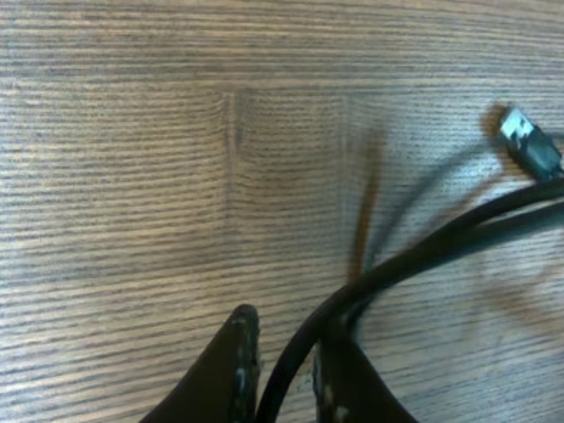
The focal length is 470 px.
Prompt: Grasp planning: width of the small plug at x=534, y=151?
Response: around 15 mm

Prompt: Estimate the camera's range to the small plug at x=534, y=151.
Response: around 170 mm

